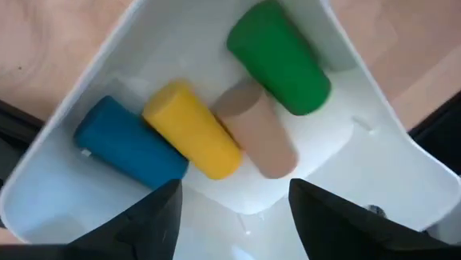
Query: A person stands opposite the camera, facing it. Is 'reach left from the green cylinder located at (267, 43)' the right advice for getting the blue bar block located at (114, 134)?
Result: No.
Query: Using column numbers that increase to the right, is the column of the green cylinder located at (267, 43) the bigger number compared with the blue bar block located at (114, 134)?
Result: Yes.
